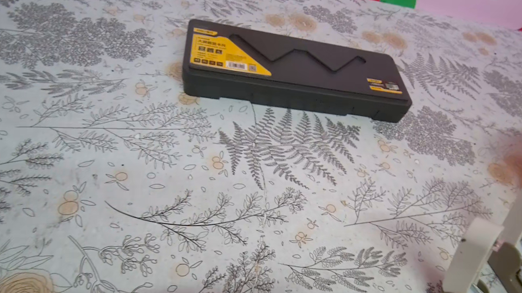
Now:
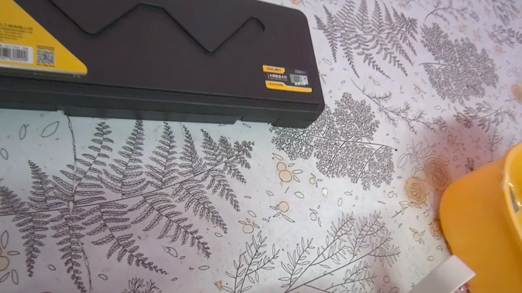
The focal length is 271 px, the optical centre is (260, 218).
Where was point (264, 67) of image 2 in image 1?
[368, 79]
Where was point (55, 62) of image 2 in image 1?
[256, 70]
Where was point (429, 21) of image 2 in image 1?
[488, 69]
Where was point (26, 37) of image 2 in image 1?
[244, 60]
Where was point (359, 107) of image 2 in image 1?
[437, 115]
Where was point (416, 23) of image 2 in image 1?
[477, 70]
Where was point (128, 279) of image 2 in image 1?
[285, 187]
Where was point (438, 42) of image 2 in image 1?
[500, 81]
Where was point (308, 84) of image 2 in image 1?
[398, 89]
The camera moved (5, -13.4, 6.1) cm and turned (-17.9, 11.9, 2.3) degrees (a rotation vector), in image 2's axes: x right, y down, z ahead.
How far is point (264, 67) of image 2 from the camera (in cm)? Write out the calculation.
Same point in image 1: (368, 79)
Lens distortion: small, but non-square pixels can throw off triangulation
Depth by eye ~ 19.9 cm
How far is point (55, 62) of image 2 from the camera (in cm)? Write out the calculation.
Same point in image 1: (256, 70)
Lens distortion: small, but non-square pixels can throw off triangulation
Depth by eye ~ 14.8 cm
